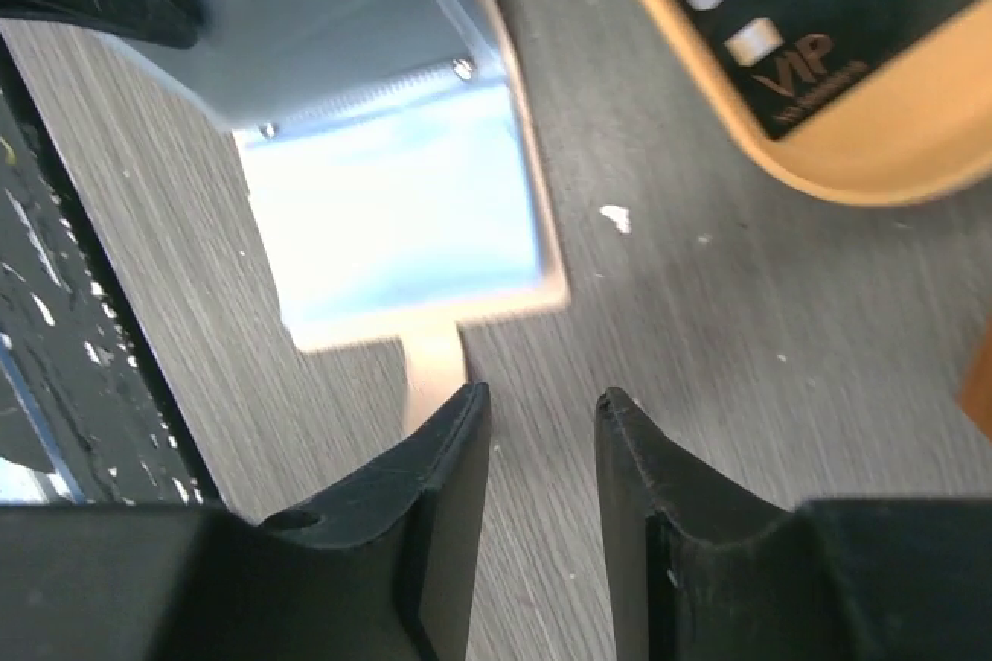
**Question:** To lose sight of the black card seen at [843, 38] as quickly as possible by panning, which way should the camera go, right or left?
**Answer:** left

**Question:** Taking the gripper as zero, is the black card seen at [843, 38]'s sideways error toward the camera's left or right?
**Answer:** right

